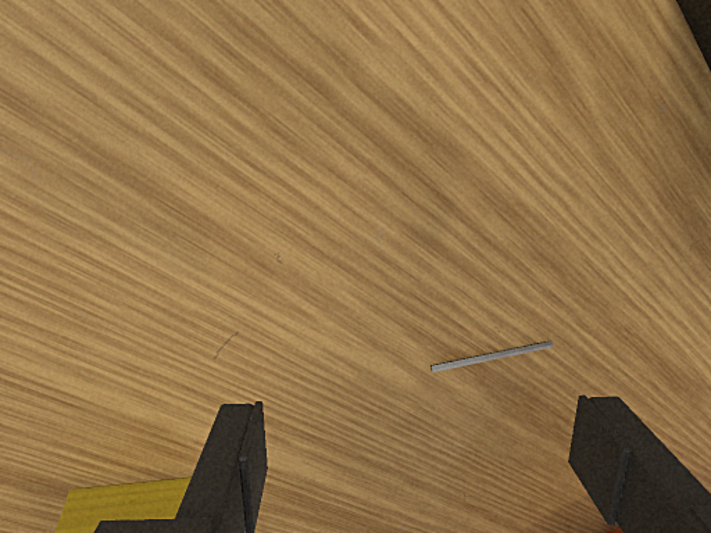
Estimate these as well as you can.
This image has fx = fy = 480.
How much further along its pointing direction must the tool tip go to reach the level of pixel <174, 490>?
around 2.8 inches

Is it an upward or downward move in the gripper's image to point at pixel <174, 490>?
down

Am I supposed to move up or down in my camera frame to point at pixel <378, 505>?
down

